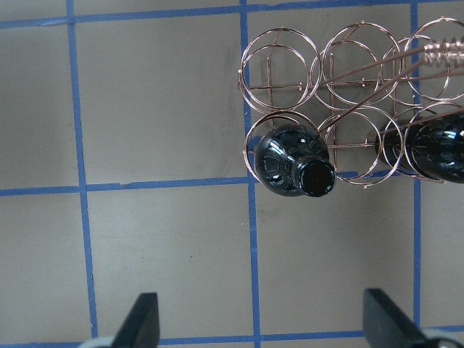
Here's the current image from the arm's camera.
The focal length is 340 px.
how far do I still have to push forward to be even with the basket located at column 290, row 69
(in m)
0.330 m.
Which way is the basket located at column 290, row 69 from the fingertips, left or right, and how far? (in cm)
Right by 6.7 cm.
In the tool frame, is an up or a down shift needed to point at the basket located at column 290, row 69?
Up.
